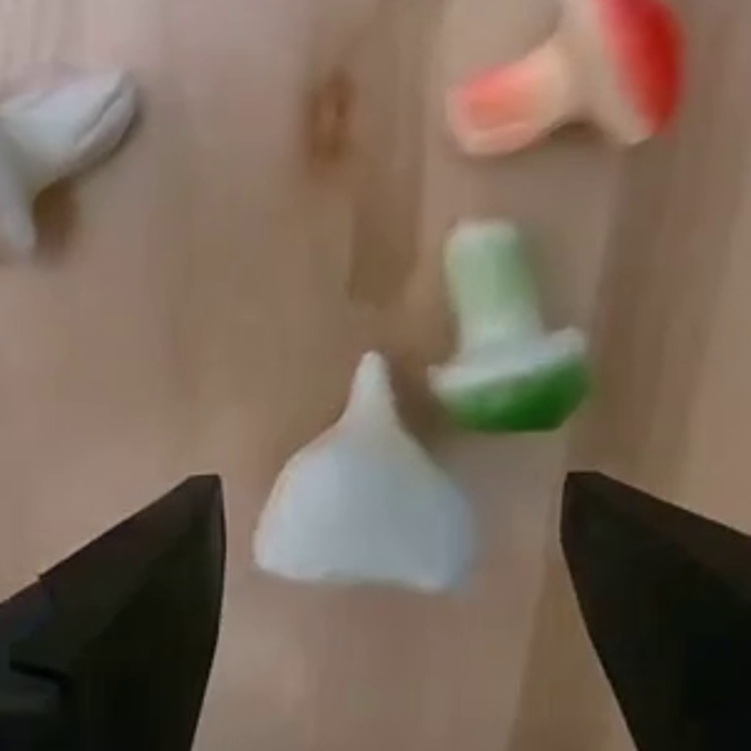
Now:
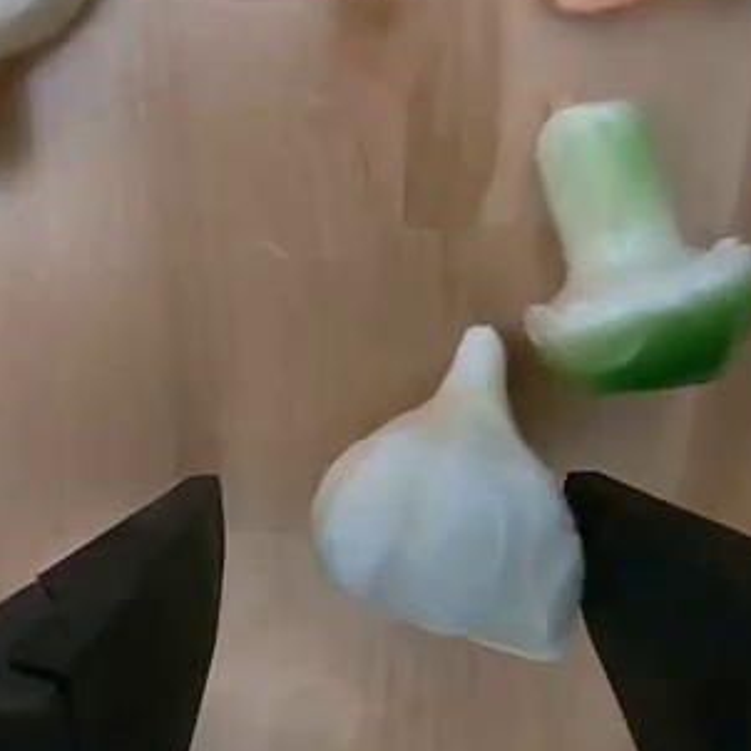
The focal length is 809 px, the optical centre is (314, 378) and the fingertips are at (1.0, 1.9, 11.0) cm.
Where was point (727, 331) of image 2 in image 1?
[562, 396]
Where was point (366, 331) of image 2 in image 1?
[316, 375]
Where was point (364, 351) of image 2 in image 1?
[313, 389]
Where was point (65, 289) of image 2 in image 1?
[97, 338]
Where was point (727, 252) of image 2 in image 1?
[566, 338]
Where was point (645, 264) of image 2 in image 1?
[511, 341]
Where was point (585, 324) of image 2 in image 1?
[463, 382]
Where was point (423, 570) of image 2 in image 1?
[342, 549]
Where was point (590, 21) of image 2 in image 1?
[484, 163]
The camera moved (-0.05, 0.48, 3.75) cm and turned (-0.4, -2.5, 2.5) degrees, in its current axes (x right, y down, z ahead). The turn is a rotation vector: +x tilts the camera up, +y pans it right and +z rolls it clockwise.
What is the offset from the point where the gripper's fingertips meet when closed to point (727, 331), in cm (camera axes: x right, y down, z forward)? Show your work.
Same point in image 1: (562, 396)
Lens distortion: small
Corrected for the turn = (562, 396) rotated by (0.4, 2.5, -2.5) degrees = (602, 379)
Parallax in x = 602 − 727 = -125 px
Pixels from centre = 602 − 314 = 288 px
Depth = (focal length × move right − pixels from centre × move ahead) / parallax = (809 × (-0.05) − 288 × 3.75) / (-125) = (-40.45 − 1080) / (-125) = -1120.45 / (-125) = 9.0 cm
Right of the camera = (x − centre x) × depth / focal length = (727 − 314) × 9.0 / 809 = 4.6 cm
Down from the camera = (y − centre y) × depth / focal length = (331 − 378) × 9.0 / 809 = -0.5 cm
Offset = (right, down, depth) − fingertips = (4.6, -0.5, 9.0) − (1.0, 1.9, 11.0) = (3.6, -2.4, -2.0) cm
Would the fingertips close on that exact spot? no
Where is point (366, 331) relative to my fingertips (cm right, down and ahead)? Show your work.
Same point in image 1: (316, 375)
Lens distortion: small
Corrected for the turn = (316, 375) rotated by (0.4, 2.5, -2.5) degrees = (351, 368)
Parallax in y = 368 − 331 = 37 px
Pixels from centre = 368 − 378 = -10 px
Depth = (focal length × move down − pixels from centre × move ahead) / parallax = (809 × 0.48 − (-10) × 3.75) / 37 = (388.32 − (-37.5)) / 37 = 425.82 / 37 = 11.5 cm
Right of the camera = (x − centre x) × depth / focal length = (366 − 314) × 11.5 / 809 = 0.7 cm
Down from the camera = (y − centre y) × depth / focal length = (331 − 378) × 11.5 / 809 = -0.7 cm
Offset = (right, down, depth) − fingertips = (0.7, -0.7, 11.5) − (1.0, 1.9, 11.0) = (-0.3, -2.6, 0.5) cm
Would the fingertips close on that exact spot? no
